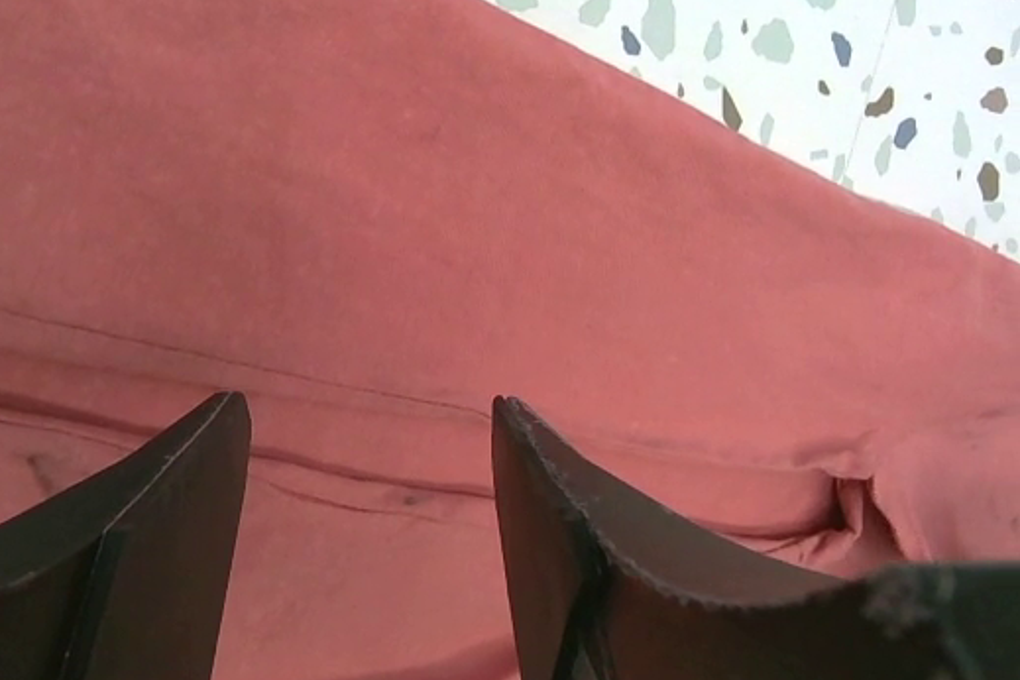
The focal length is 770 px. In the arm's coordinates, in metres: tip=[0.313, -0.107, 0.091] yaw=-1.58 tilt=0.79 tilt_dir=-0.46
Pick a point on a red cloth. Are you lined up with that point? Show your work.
Red cloth: pixel (132, 144)
Going straight down, the gripper lands at: (265, 330)
Error right in the image ≈ -0.034 m
Error up in the image ≈ 0.052 m
Image right, in the arm's axes = (cos(yaw), sin(yaw)) = (cos(-1.58), sin(-1.58)) = (-0.009, -1.000)
Image up, in the arm's axes = (-sin(yaw), cos(yaw)) = (1.000, -0.009)
Move = error right · image right + error up · image up = -0.034 · (-0.009, -1.000) + 0.052 · (1.000, -0.009) = (0.052, 0.034) m
Target = tip + move = (0.313, -0.107) + (0.052, 0.034) = (0.365, -0.073) m
Length of the move = √(0.052² + 0.034²) = 0.062 m
Lined up (within 0.02 m)? 0.062 ≥ 0.02, so no
